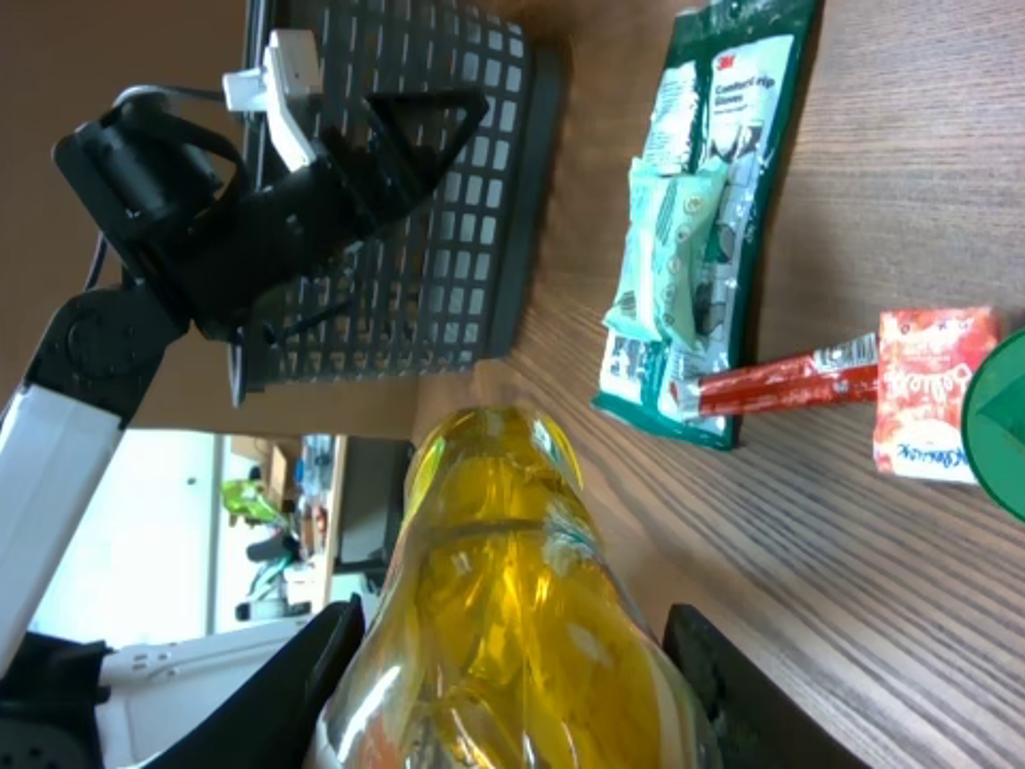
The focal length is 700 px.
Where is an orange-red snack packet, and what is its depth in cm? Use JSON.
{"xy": [936, 342], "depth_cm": 28.9}
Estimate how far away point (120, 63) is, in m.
0.732
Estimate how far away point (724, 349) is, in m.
0.428
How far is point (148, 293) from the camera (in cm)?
37.2
